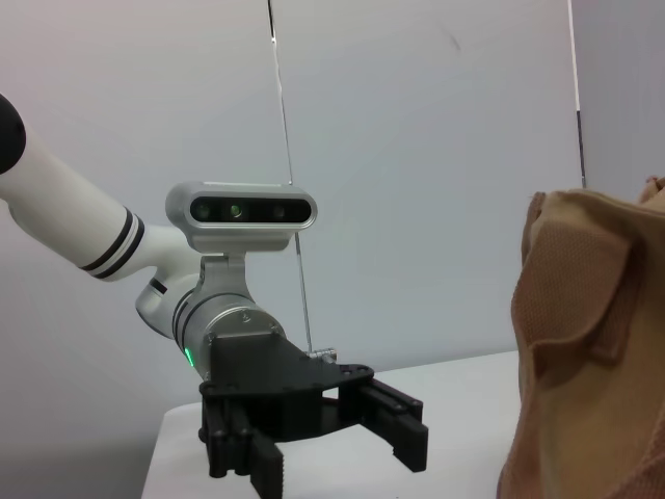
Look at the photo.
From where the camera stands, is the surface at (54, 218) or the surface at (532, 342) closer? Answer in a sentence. The closer one is the surface at (532, 342).
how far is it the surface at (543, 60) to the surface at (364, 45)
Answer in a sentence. It comes to 9.9 inches.
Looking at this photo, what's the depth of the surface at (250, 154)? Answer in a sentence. I'd say 32.1 inches.
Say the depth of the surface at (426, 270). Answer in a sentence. The surface at (426, 270) sits about 34.2 inches away.
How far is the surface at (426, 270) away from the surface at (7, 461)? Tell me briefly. Around 23.0 inches.
